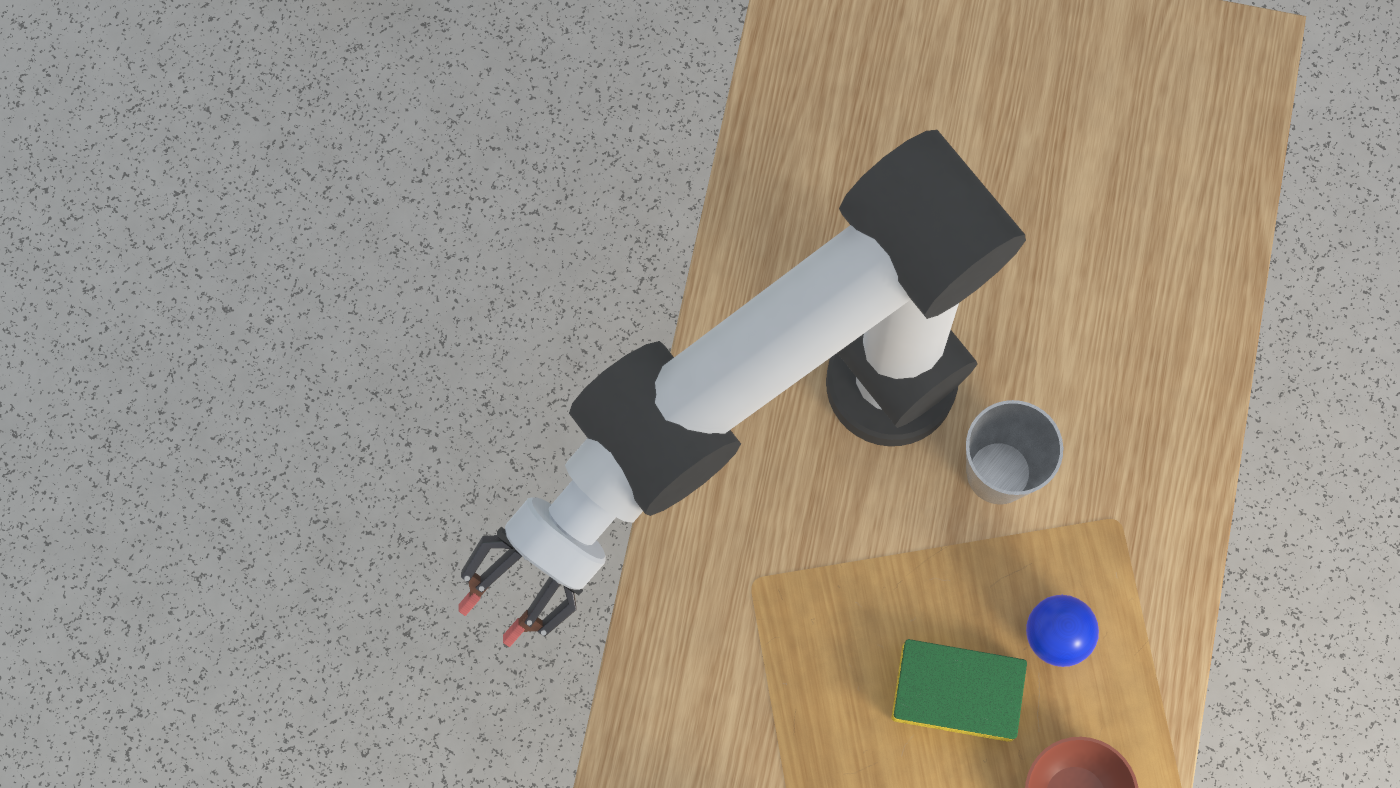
As the crow flies, the ball at (x=1062, y=630) to the sponge at (x=959, y=690) is 0.11m.
In this image, the depth of the cup at (x=1012, y=451) is roughly 2.01m.
From the lens, the ball at (x=1062, y=630) is about 1.90m away.
The picture puts the sponge at (x=959, y=690) at a depth of 1.93m.
Along the optical axis, pixel (x=0, y=641) is offset behind pixel (x=922, y=298) by 1.07m.
